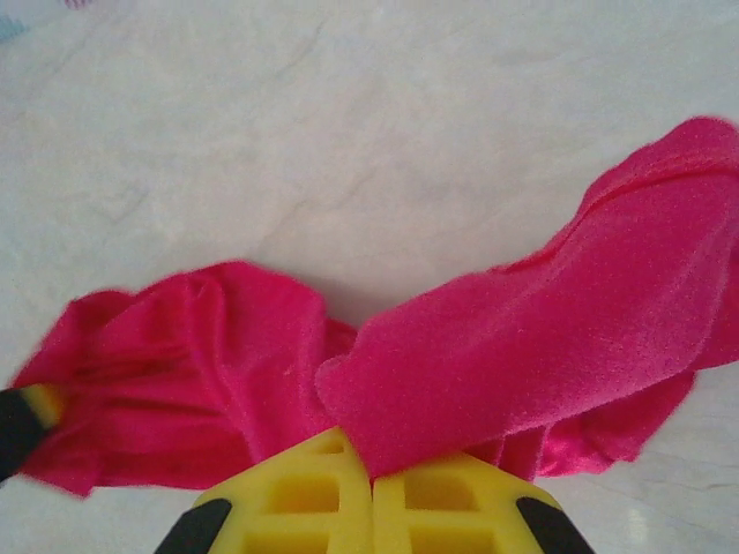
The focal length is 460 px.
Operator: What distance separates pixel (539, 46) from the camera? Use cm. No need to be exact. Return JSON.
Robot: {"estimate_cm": 31}
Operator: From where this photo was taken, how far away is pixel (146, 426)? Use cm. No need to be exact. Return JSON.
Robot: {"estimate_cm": 35}
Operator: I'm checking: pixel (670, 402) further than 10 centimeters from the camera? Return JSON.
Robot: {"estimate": true}
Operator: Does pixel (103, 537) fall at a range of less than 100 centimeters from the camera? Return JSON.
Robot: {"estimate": true}
